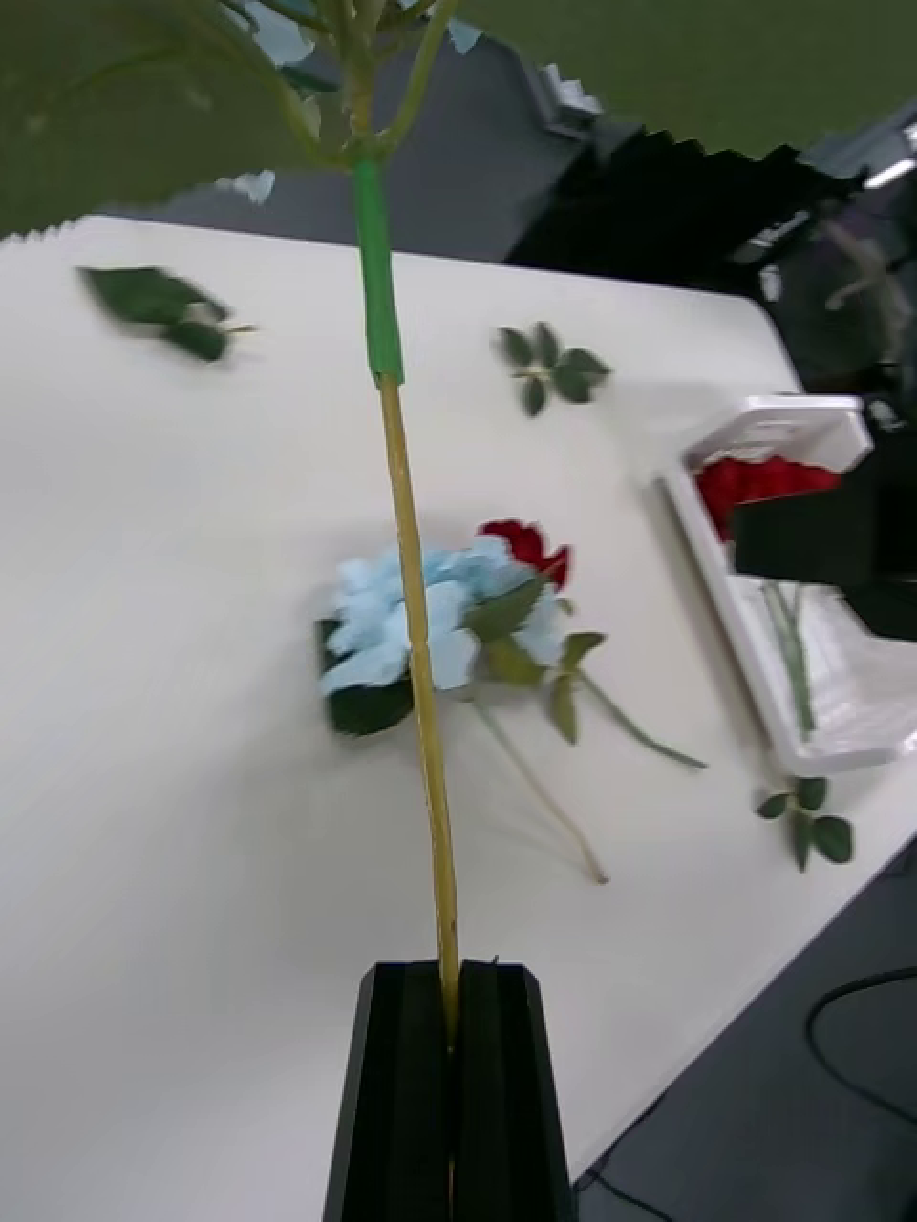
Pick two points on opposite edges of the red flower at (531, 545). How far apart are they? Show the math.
Actual span ≈ 6.6 cm
Edge pixels: (497, 522), (568, 571)
Span in pixels = √((568 - 497)² + (571 - 522)²) = 86 px
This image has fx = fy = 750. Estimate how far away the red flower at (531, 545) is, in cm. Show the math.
Distance from the camera = focal length × actual span / span in pixels = 750 × 6.6 / 86 = 57.6 cm
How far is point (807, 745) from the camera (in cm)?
75.7
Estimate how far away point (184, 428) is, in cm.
50.7
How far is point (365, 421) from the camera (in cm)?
59.8
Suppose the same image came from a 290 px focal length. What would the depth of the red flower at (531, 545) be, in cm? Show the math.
Distance from the camera = focal length × actual span / span in pixels = 290 × 6.6 / 86 = 22.3 cm
